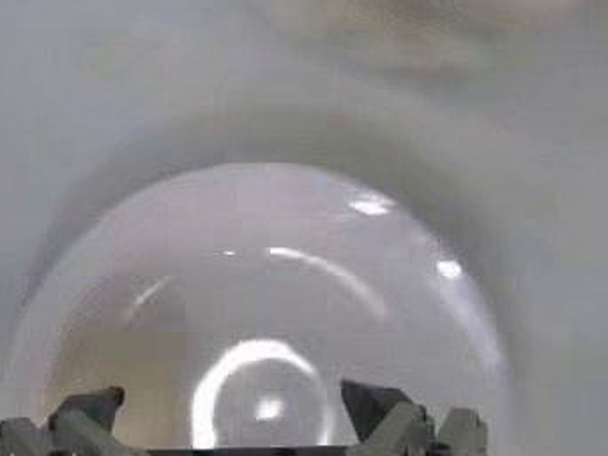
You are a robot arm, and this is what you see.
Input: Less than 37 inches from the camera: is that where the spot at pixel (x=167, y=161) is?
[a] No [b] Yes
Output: [b] Yes
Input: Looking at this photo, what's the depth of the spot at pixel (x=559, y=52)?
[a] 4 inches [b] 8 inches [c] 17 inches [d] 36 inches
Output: [c] 17 inches
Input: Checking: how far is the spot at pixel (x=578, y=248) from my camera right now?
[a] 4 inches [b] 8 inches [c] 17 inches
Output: [c] 17 inches
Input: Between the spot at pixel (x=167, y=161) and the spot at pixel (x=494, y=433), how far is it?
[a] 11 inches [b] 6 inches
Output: [a] 11 inches
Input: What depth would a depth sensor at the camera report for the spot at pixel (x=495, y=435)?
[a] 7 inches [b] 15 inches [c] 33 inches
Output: [b] 15 inches
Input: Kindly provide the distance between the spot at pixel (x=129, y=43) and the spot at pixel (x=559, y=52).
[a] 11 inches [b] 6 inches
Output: [a] 11 inches
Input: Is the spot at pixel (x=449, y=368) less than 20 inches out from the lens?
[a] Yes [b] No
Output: [a] Yes
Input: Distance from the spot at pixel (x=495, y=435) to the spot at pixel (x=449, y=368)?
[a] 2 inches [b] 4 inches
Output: [a] 2 inches
